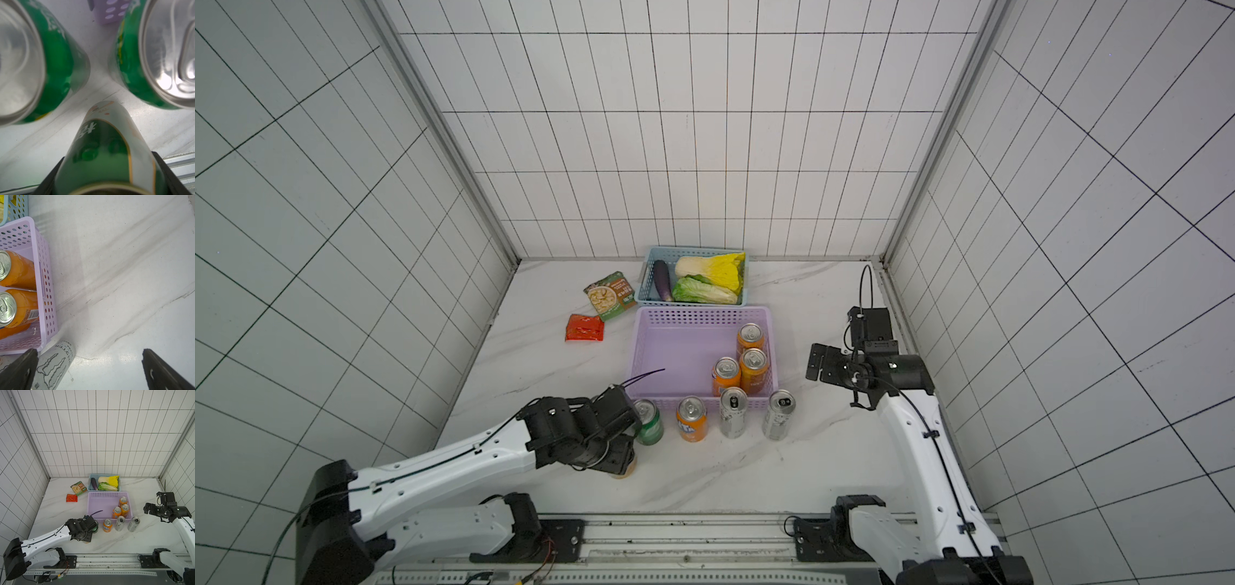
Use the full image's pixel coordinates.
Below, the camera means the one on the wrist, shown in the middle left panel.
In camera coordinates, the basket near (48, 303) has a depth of 24.3 centimeters.
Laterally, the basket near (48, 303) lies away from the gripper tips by 9.5 centimeters to the left.
